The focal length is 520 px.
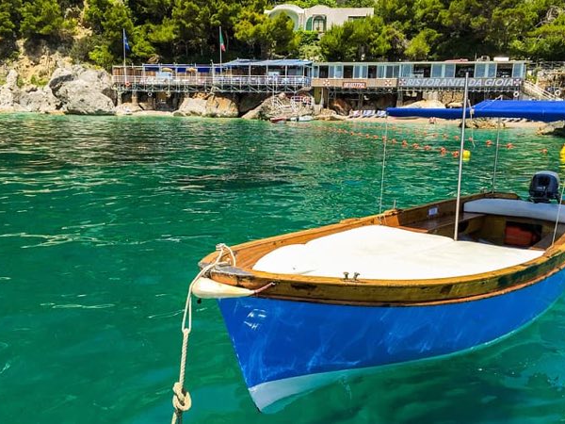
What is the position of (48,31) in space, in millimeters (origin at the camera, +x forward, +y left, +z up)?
(71214, 32038, 24692)

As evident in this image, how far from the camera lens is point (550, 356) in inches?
281

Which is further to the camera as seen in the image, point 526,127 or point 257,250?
point 526,127

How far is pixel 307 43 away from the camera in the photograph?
72053mm

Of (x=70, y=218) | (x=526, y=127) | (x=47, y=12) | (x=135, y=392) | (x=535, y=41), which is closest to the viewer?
(x=135, y=392)

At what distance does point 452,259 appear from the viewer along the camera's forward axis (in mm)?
7134

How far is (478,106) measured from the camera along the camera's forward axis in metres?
9.57

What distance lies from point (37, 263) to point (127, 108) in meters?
56.0

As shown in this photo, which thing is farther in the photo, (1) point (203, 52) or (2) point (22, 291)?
(1) point (203, 52)

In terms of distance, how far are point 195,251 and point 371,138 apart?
93.7 feet

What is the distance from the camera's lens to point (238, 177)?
2044 cm

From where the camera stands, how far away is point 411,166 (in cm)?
2475

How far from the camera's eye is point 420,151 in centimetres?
3098

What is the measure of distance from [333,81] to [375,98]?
19.8 feet

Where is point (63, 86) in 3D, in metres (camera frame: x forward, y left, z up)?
(60.63, 25.52, 14.66)

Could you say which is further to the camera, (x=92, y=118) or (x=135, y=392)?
(x=92, y=118)

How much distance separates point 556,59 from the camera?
193ft

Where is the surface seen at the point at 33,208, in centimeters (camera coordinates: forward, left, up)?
(1447, 693, 9)

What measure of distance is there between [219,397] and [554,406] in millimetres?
3872

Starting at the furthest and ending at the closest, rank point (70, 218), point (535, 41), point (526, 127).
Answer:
point (535, 41), point (526, 127), point (70, 218)

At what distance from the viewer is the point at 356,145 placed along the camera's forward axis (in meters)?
33.2

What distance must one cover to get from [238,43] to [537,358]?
69.6m

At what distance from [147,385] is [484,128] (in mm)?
49006
